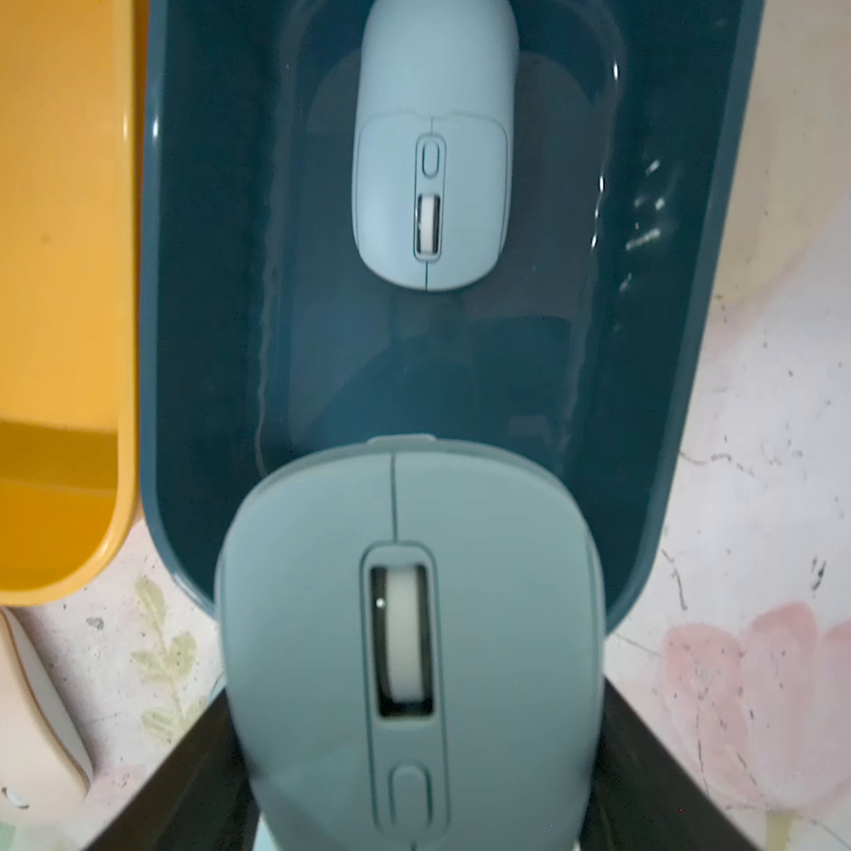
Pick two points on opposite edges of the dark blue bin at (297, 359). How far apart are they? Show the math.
True size ≈ 16.5 cm
Edge pixels: (141, 292), (705, 314)
Size in the image = sqrt((705 - 141)^2 + (314 - 292)^2) = 564 px
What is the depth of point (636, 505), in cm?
15.1
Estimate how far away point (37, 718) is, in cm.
22.6
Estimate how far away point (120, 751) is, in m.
0.249
